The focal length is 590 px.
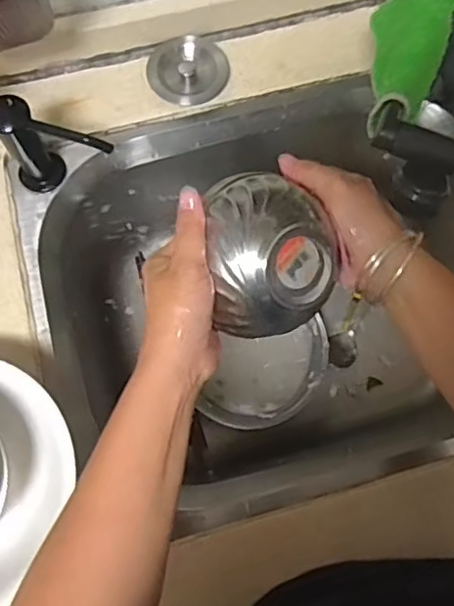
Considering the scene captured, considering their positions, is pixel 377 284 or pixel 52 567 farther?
pixel 377 284

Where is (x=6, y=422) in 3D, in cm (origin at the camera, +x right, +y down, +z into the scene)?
(-18.6, 10.0, 51.3)

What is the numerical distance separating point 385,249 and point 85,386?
1.035ft

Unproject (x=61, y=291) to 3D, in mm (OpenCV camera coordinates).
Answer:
(-163, -12, 586)

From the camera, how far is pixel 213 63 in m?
0.628

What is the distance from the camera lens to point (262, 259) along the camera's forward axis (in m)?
0.386

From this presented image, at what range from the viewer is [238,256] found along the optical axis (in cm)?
38.6

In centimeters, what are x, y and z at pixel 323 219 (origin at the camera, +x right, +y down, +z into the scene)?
(7.0, -6.0, 42.1)

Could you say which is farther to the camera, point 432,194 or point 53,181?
point 53,181

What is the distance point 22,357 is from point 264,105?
35.7 cm

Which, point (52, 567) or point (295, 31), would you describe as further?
point (295, 31)

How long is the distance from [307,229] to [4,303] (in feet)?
1.051

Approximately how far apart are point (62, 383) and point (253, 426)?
234 millimetres

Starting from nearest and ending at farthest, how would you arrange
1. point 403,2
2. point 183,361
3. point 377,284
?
point 183,361
point 377,284
point 403,2

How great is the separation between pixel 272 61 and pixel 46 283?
343 millimetres

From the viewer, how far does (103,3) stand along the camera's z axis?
596mm

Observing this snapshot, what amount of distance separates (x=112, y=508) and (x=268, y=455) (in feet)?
1.289

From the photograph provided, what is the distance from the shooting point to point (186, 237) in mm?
388

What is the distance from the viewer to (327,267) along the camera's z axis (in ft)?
1.340

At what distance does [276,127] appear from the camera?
2.077 ft

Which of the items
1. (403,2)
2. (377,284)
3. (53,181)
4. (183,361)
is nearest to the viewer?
(183,361)

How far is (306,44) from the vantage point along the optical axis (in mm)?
650

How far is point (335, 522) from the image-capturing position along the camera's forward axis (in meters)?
0.496
